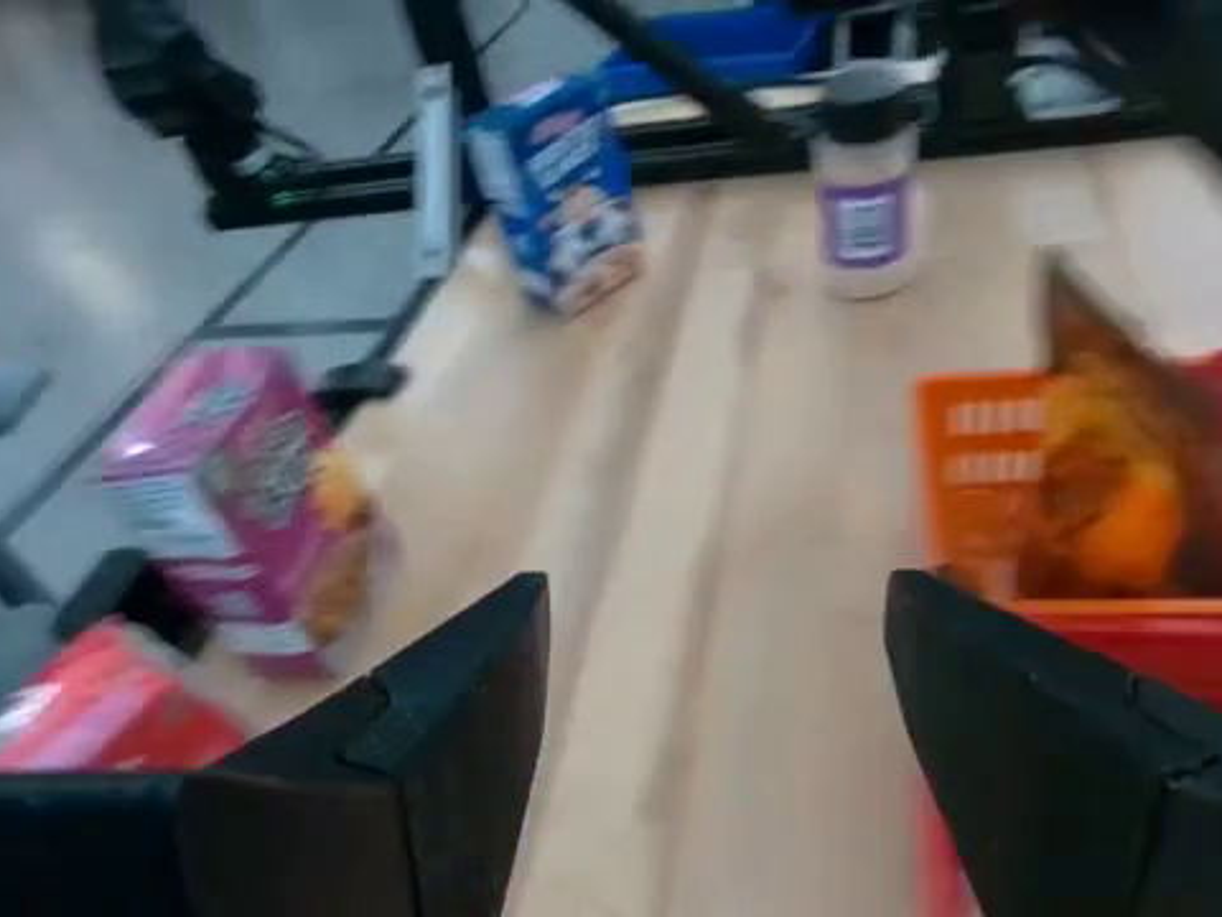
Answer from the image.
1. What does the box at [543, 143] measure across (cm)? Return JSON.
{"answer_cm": 8.0}
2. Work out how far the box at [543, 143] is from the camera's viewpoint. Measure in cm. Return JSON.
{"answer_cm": 44.7}
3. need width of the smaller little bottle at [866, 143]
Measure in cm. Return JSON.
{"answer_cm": 4.9}
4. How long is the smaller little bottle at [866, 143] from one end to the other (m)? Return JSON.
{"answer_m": 0.120}
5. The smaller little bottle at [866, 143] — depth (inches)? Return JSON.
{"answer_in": 16.1}
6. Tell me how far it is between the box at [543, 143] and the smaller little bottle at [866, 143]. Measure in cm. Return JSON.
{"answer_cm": 17.0}
